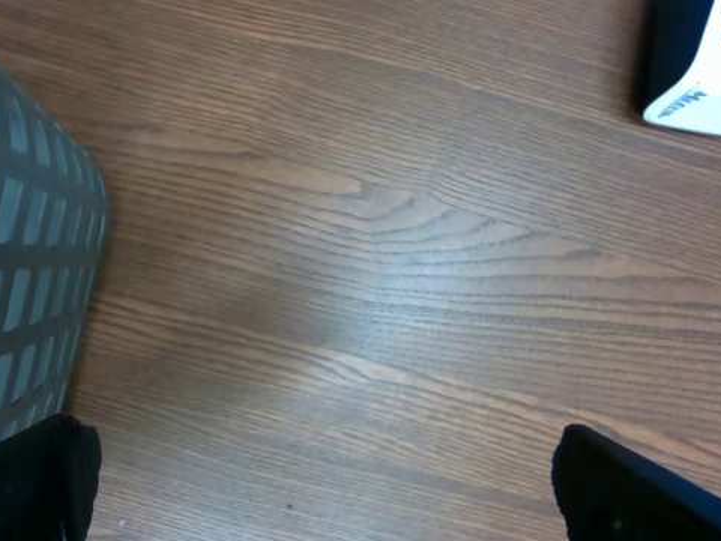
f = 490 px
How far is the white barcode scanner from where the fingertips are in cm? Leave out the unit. 36.6
